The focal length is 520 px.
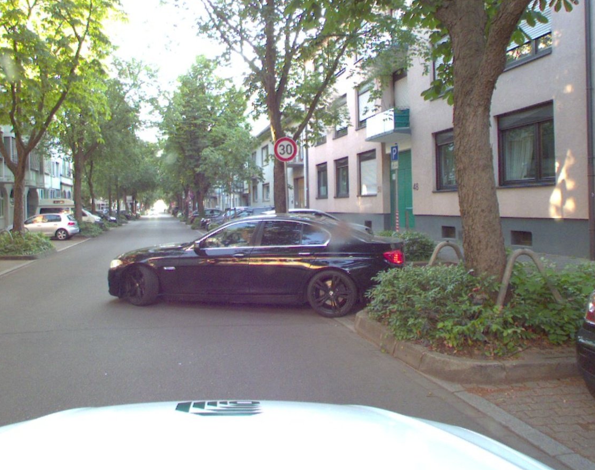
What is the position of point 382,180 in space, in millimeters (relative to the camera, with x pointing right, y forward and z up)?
(3258, 21823, 2235)

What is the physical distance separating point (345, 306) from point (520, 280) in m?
2.33

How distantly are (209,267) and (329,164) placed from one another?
21.0 metres

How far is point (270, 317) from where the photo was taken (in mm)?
7395

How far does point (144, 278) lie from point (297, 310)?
2.45 meters

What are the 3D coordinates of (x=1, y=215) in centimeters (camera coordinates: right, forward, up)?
(-2058, 3273, 128)

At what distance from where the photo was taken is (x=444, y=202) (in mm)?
17295

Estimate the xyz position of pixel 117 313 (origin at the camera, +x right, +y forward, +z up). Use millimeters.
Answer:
(-2663, 7259, -1130)

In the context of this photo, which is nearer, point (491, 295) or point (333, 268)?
point (491, 295)

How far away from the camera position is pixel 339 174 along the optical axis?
2741 cm

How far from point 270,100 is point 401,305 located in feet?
25.8

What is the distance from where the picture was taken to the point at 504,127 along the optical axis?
14.7 m

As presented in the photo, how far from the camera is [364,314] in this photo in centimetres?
665

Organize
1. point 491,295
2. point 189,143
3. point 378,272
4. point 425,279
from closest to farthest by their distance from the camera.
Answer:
point 491,295
point 425,279
point 378,272
point 189,143

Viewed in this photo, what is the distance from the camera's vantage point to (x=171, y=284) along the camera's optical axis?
7.87 m

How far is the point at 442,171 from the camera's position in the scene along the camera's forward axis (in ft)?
59.2

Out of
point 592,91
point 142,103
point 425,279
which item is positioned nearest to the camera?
point 425,279

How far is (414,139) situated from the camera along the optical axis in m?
19.0

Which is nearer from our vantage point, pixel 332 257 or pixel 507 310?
pixel 507 310

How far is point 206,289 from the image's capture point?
305 inches

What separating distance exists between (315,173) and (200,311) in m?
23.5

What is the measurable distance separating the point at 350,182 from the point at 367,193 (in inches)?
70.9

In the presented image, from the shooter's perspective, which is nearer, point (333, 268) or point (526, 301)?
point (526, 301)
